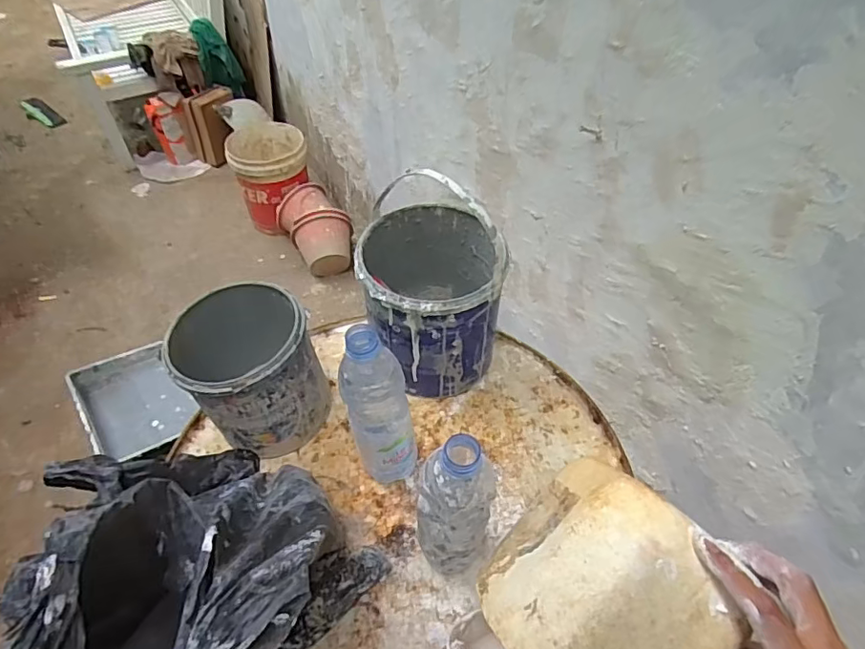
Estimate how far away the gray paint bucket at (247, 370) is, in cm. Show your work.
Edge pixels: (190, 304), (312, 440)
True span ≈ 21.9 cm
Apparent span = √((312 - 190)² + (440 - 304)²) = 183 px
Focal length ≈ 530 px
Depth = focal length · true span / apparent span = 530 · 21.9 / 183 = 63.4 cm
